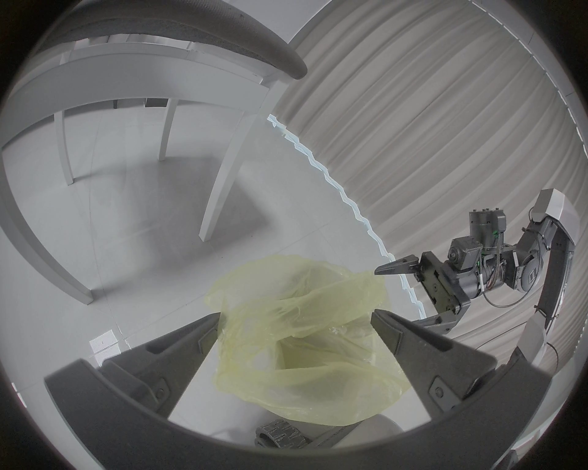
Input: What depth does the camera see the spot at 260,92 at (inches)? Format: JSON
Output: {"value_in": 6.2}
Input: Where along the depth axis is the spot at 298,115, counting from the camera (inches)? Format: JSON
Output: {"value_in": 50.8}
Input: How much depth separates the spot at 412,199 from the spot at 292,96 (inches)? Format: JSON
Output: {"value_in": 9.9}
Input: Between the spot at 354,143 and the spot at 332,216, what's closest to the camera? Format: JSON
Output: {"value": "spot at 332,216"}
Input: Please give distance of the spot at 292,96 from the spot at 412,199. (Unit: inches) Format: JSON
Output: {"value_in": 57.5}
Input: Say the depth of the spot at 349,141. (Unit: inches) Format: JSON
Output: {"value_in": 47.3}
Input: Tell me how far it is between the spot at 349,141 and the spot at 260,92. (Unit: inches) Format: JSON
Output: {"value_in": 52.0}
